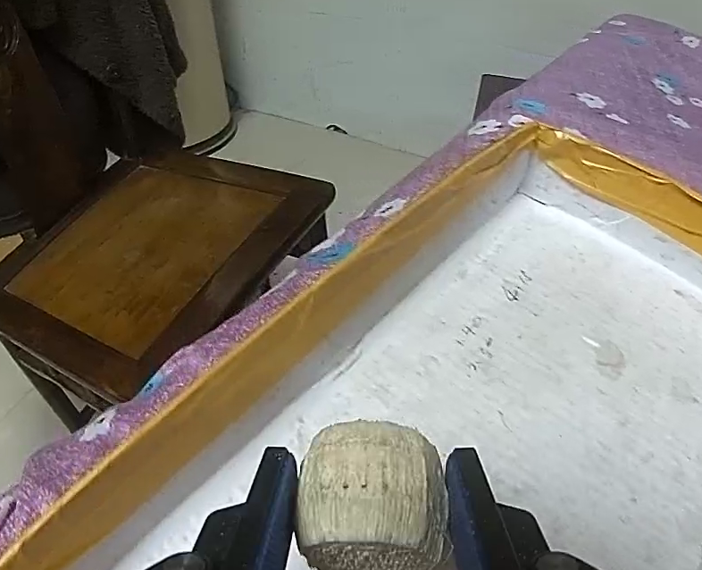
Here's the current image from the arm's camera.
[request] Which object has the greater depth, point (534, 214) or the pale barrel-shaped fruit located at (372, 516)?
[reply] Point (534, 214)
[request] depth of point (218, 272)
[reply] 66.1 centimetres
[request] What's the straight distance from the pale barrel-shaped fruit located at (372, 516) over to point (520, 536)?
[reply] 2.8 centimetres
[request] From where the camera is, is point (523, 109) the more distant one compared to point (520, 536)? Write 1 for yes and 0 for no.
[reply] 1
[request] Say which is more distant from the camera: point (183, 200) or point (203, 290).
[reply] Point (183, 200)
